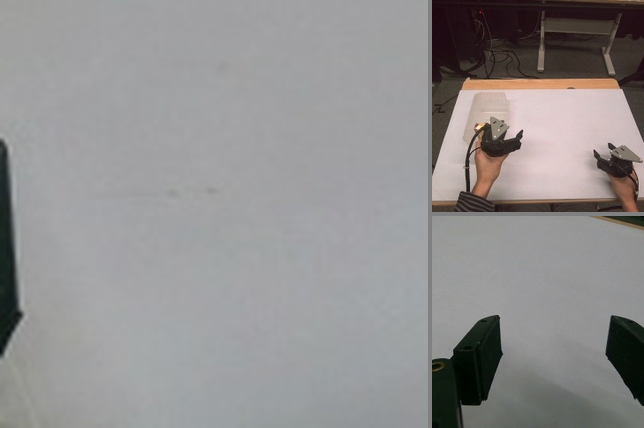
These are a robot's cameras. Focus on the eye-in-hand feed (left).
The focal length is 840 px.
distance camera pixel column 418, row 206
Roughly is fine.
approximately 0.30m

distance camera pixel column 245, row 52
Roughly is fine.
approximately 0.36m

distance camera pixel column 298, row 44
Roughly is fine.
approximately 0.36m

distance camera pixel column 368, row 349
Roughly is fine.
approximately 0.26m

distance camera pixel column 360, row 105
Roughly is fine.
approximately 0.33m

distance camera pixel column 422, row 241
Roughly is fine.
approximately 0.29m

